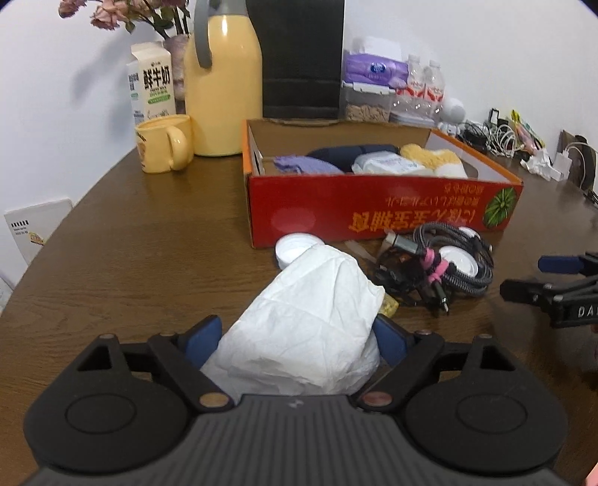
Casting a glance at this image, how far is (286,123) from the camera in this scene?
0.389 metres

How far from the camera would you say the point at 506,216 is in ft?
0.921

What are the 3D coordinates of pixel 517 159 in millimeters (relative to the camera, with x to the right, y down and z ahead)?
(698, -286, 643)

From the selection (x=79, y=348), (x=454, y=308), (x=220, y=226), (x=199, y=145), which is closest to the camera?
(x=79, y=348)

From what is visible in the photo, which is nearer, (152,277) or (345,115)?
(152,277)

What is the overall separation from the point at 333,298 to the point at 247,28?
454mm

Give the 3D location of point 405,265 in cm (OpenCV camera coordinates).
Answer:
(8.7, 1.3, 21.3)

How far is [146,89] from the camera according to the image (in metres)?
0.406

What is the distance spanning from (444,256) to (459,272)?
0.093 ft

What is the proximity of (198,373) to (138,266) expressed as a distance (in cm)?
19.6

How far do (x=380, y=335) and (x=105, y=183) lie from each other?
0.467 meters

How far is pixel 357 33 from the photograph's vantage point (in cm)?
52.8

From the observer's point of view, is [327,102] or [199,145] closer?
[199,145]

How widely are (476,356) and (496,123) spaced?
928 mm

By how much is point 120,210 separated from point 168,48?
0.372 meters

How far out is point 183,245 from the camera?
25.3cm

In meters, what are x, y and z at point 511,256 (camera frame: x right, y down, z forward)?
(0.251, 0.007, 0.256)

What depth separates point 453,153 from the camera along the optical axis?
342mm

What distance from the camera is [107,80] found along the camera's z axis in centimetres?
50.3

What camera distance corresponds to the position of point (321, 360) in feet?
0.368

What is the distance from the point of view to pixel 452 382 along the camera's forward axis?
6.0 centimetres

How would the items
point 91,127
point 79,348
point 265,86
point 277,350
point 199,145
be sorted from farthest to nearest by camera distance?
point 91,127, point 265,86, point 199,145, point 79,348, point 277,350

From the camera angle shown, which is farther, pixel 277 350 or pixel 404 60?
pixel 404 60
